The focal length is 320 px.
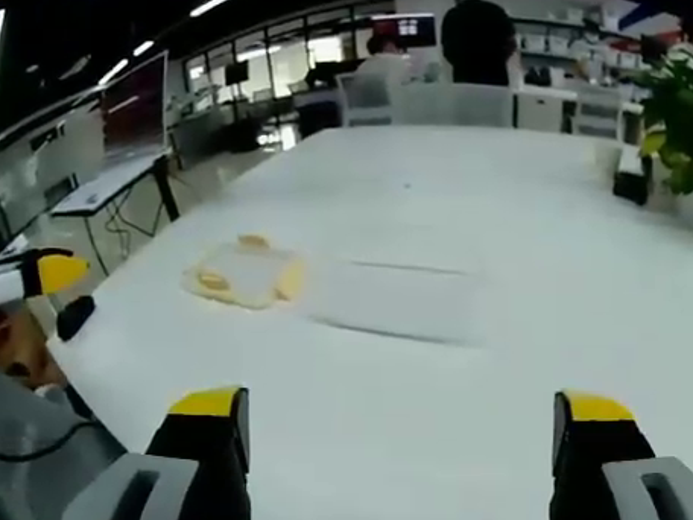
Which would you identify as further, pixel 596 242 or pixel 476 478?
pixel 596 242

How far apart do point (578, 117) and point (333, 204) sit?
2.781m

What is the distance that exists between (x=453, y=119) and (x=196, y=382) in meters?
1.121

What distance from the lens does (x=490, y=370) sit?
24.6 centimetres

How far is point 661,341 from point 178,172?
536.5cm

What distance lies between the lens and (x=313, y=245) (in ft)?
1.536

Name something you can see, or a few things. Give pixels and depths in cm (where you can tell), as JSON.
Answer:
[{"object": "container", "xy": [245, 279], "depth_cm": 42.2}, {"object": "clear flat sheet", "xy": [398, 301]}]

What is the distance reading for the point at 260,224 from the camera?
56.2 cm

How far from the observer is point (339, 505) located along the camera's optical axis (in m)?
0.177

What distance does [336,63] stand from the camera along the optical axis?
4.497 metres

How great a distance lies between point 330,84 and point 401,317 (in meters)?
5.076

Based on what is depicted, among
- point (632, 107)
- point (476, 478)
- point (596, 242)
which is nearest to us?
point (476, 478)

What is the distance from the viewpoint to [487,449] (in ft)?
0.619

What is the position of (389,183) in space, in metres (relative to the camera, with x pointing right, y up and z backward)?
(0.084, 0.152, -0.623)

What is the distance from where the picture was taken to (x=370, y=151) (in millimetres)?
841

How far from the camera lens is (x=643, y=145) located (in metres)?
0.344

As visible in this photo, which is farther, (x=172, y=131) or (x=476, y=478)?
(x=172, y=131)

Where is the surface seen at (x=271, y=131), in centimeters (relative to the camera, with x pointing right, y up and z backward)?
(-127.9, 206.0, -487.3)
